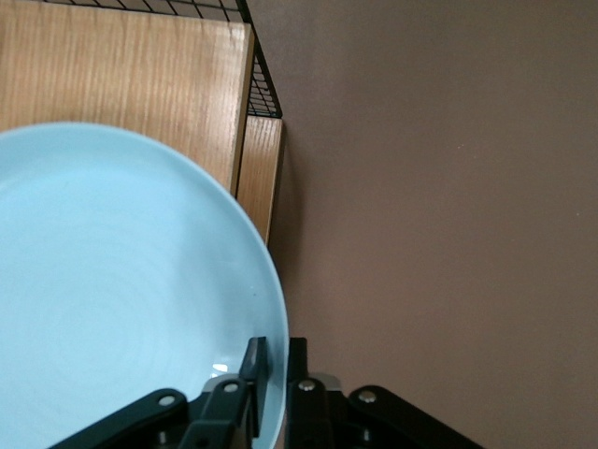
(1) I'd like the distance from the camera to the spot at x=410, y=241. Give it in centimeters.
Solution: 32
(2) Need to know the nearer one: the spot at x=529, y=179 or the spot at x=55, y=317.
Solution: spot at x=55, y=317
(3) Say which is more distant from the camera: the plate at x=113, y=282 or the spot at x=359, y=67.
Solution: spot at x=359, y=67
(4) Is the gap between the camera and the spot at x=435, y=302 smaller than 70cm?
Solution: Yes.
